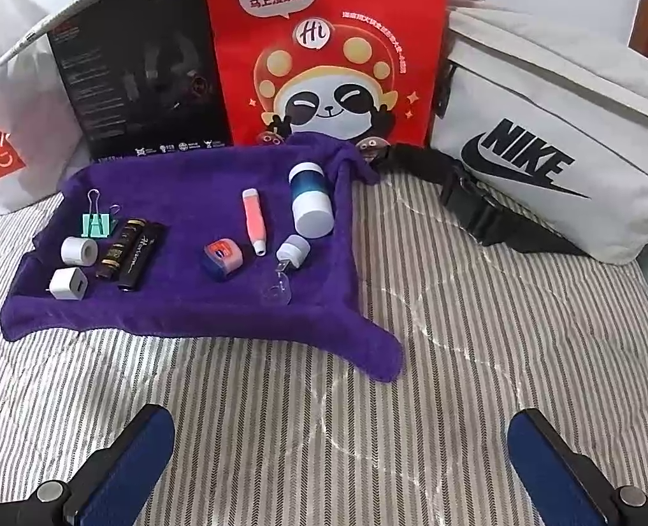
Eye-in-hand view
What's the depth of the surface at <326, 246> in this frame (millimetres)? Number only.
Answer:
355
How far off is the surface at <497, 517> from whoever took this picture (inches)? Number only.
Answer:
8.0
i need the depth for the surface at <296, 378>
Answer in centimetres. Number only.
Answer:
28.0
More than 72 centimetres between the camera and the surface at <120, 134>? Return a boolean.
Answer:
False
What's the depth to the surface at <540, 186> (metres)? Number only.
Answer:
0.338
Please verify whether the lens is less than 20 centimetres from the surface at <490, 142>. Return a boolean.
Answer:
False
